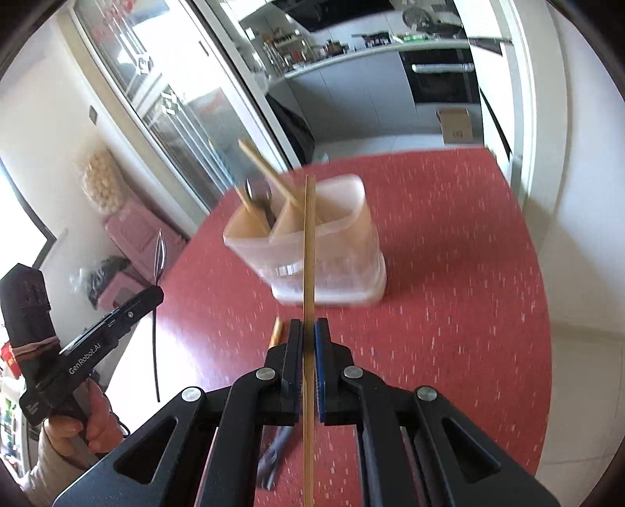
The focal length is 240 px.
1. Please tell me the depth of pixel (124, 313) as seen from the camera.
Somewhere near 146 millimeters.
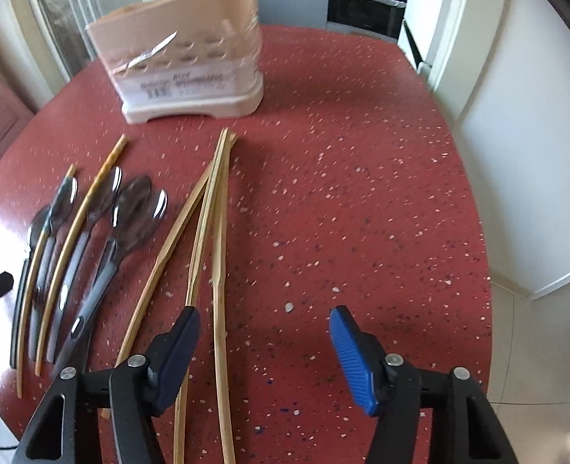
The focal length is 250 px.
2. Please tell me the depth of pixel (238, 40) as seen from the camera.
Somewhere near 155 millimeters.
